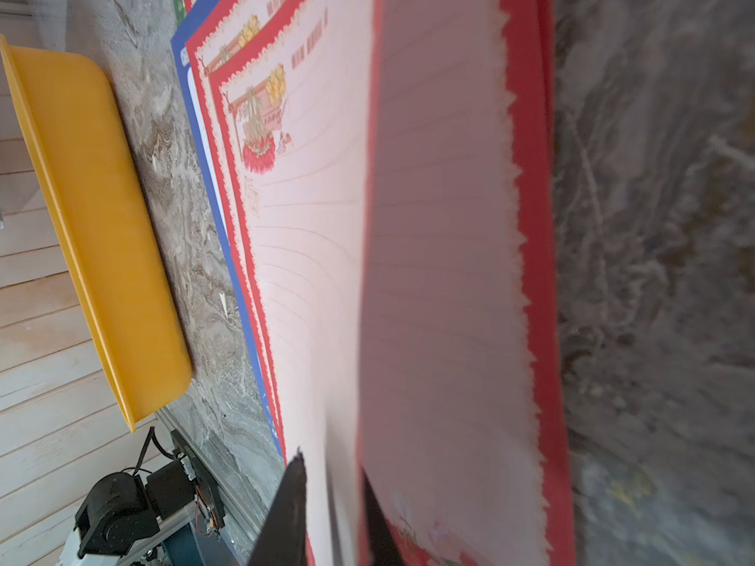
Measured left/right from the fingertips, the yellow storage box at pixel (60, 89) sits 221 millimetres to the left.
The up/down offset of the yellow storage box from the tool axis, in the gripper's own frame, is 85 millimetres up.
In the pointing direction, the distance still to close between the jaws and the yellow storage box is 263 millimetres.
